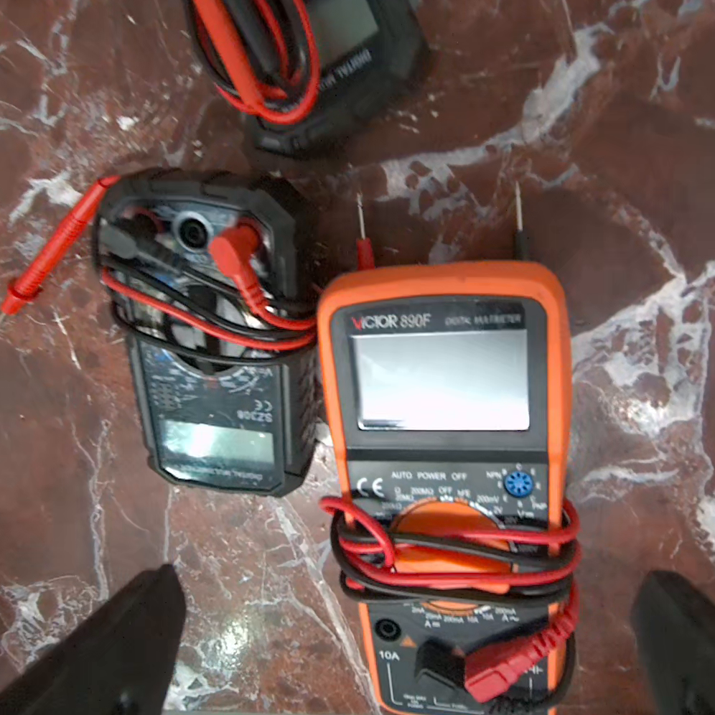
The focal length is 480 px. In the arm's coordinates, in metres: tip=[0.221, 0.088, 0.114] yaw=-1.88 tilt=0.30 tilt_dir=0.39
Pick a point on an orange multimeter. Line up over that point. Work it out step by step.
Orange multimeter: pixel (441, 403)
Going straight down, the gripper lands at: (448, 428)
Gap right in the picture ≈ -0.002 m
Gap up in the picture ≈ 0.008 m
Picture right, in the arm's axes = (cos(yaw), sin(yaw)) = (cos(-1.88), sin(-1.88)) = (-0.304, -0.953)
Picture up, in the arm's axes = (-sin(yaw), cos(yaw)) = (0.953, -0.304)
Move = gap right × picture right + gap up × picture up = -0.002 × (-0.304, -0.953) + 0.008 × (0.953, -0.304) = (0.008, -0.001) m
New position = tip + move = (0.221, 0.088) + (0.008, -0.001) = (0.229, 0.087) m
Length of the move = √(0.008² + (-0.001)²) = 0.008 m
Lined up already (within 0.02 m)? 0.008 < 0.02, so yes
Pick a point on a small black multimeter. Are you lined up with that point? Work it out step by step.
Small black multimeter: pixel (216, 357)
Going straight down, the gripper lands at: (448, 428)
Gap right in the picture ≈ -0.080 m
Gap up in the picture ≈ 0.017 m
Picture right, in the arm's axes = (cos(yaw), sin(yaw)) = (cos(-1.88), sin(-1.88)) = (-0.304, -0.953)
Picture up, in the arm's axes = (-sin(yaw), cos(yaw)) = (0.953, -0.304)
Move = gap right × picture right + gap up × picture up = -0.080 × (-0.304, -0.953) + 0.017 × (0.953, -0.304) = (0.041, 0.071) m
New position = tip + move = (0.221, 0.088) + (0.041, 0.071) = (0.262, 0.159) m
Length of the move = √(0.041² + 0.071²) = 0.082 m
Lined up (within 0.02 m)? 0.082 ≥ 0.02, so no
